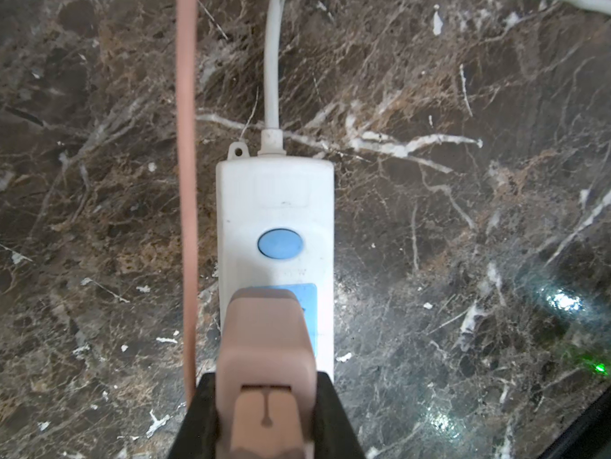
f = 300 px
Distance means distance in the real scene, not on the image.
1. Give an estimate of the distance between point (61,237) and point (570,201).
0.292 metres.
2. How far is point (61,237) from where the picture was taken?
0.127 metres.
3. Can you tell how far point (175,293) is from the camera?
0.146 metres.
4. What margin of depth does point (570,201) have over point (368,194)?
0.041 metres.
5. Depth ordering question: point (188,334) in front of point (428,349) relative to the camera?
Yes.
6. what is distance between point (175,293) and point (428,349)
0.150 metres.
